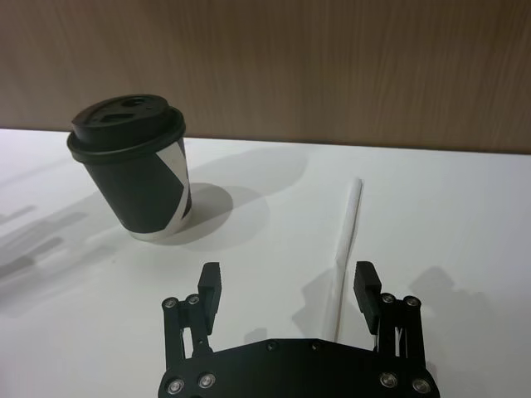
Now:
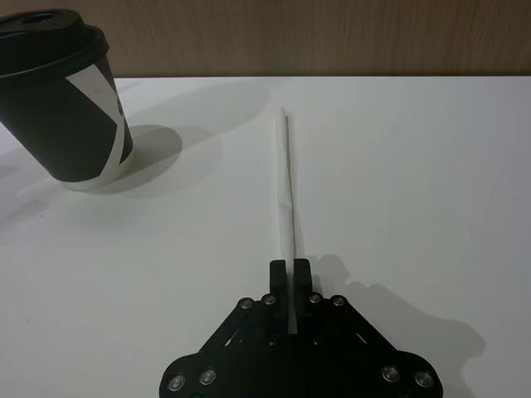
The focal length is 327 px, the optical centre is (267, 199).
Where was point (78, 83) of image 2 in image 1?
[163, 156]
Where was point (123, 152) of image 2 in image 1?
[185, 210]
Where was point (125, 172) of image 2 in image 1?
[185, 226]
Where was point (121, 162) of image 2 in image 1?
[183, 217]
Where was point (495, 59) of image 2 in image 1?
[514, 138]
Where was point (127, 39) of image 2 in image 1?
[184, 106]
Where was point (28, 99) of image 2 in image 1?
[124, 169]
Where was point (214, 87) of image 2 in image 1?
[258, 150]
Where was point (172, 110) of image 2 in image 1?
[221, 170]
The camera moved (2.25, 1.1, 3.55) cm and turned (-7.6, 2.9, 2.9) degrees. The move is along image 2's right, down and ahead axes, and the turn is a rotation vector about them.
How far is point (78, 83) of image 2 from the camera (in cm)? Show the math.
Same point in image 1: (163, 156)
Lens distortion: small
Corrected for the turn = (163, 156) rotated by (7.6, -2.9, -2.9) degrees = (138, 116)
Parallax in x = 138 - 78 = 60 px
Pixels from centre = 138 - 267 = -129 px
Depth = (focal length * move right - pixels from centre * move ahead) / parallax = (327 * 2.25 - (-129) * 3.55) / 60 = (735.75 - (-457.95)) / 60 = 1193.7 / 60 = 19.9 cm
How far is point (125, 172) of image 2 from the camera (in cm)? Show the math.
Same point in image 1: (185, 226)
Lens distortion: small
Corrected for the turn = (185, 226) rotated by (7.6, -2.9, -2.9) degrees = (168, 187)
Parallax in x = 168 - 125 = 43 px
Pixels from centre = 168 - 267 = -99 px
Depth = (focal length * move right - pixels from centre * move ahead) / parallax = (327 * 2.25 - (-99) * 3.55) / 43 = (735.75 - (-351.45)) / 43 = 1087.2 / 43 = 25.3 cm
